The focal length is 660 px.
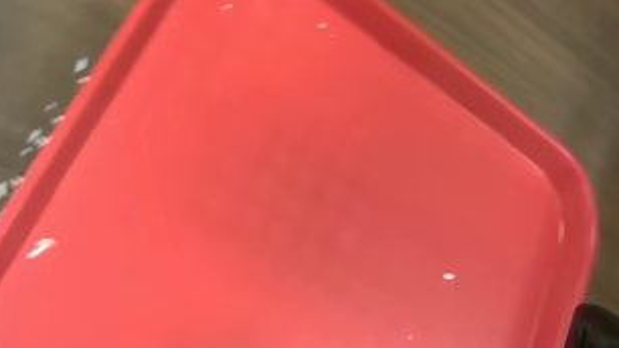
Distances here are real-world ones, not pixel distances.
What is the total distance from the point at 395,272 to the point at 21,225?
188mm

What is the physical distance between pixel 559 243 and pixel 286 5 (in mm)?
221

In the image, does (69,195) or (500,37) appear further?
(500,37)

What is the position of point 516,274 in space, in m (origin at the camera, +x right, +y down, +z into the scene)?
(0.117, 0.056, 0.395)

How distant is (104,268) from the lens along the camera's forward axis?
0.277m

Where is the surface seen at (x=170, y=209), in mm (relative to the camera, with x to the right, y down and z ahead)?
(-63, 16, 294)

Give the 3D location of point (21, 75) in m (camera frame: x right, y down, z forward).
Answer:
(-0.123, -0.041, 0.267)

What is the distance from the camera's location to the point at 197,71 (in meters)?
0.305

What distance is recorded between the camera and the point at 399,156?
1.182 feet

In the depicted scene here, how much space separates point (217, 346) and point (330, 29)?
0.169m

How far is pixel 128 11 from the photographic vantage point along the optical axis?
11.54 inches

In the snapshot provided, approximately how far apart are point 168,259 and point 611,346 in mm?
226

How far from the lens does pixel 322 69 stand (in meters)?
0.341

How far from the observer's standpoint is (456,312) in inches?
14.55

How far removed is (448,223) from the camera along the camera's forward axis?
1.223ft

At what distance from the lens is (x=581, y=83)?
44.4 cm

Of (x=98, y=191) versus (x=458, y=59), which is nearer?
(x=98, y=191)

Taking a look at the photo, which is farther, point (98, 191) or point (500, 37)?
point (500, 37)

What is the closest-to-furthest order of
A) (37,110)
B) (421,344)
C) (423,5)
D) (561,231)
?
(37,110) < (421,344) < (423,5) < (561,231)

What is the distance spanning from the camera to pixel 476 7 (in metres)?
0.404

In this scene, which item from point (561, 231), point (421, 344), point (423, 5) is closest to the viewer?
point (421, 344)

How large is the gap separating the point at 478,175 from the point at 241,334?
0.167m

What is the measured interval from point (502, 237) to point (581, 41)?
15.5cm
